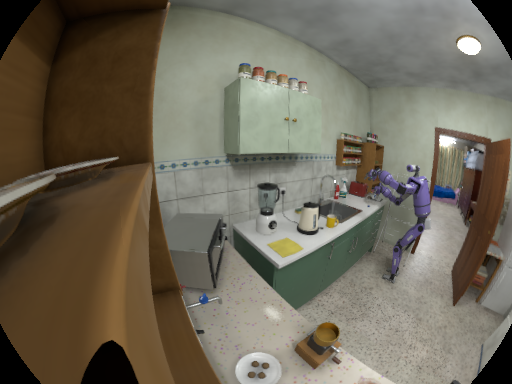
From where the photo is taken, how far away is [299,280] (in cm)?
118.1

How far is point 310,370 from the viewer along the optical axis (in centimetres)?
35.7

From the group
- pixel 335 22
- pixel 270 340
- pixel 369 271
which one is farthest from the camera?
pixel 369 271

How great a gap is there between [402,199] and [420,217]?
417 millimetres

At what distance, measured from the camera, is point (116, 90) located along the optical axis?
12.4cm

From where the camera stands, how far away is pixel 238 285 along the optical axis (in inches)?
32.61

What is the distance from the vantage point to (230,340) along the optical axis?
1.659ft

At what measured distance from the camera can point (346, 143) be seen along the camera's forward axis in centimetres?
209.4

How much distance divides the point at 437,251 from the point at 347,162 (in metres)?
2.696

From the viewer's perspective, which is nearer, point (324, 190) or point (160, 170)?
point (160, 170)

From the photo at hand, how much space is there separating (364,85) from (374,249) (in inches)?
109.44

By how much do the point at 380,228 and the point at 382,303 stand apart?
65.12 inches

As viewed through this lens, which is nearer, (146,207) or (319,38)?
(146,207)

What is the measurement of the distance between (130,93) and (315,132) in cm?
143.1

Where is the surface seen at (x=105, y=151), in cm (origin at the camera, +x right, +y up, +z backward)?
(-16.5, 4.4, -13.6)

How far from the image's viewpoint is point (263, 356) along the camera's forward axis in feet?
1.409

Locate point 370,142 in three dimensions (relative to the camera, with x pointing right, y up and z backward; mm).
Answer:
(1753, 758, -2183)

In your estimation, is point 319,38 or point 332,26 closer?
point 332,26

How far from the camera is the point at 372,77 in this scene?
182.9cm

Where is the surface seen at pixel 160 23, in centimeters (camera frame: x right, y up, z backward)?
(-11.9, 21.0, -11.8)

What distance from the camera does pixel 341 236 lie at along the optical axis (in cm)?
137.9

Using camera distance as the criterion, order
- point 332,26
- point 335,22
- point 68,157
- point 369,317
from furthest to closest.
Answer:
point 369,317 > point 332,26 > point 335,22 > point 68,157

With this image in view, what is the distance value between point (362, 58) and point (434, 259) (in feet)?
10.946
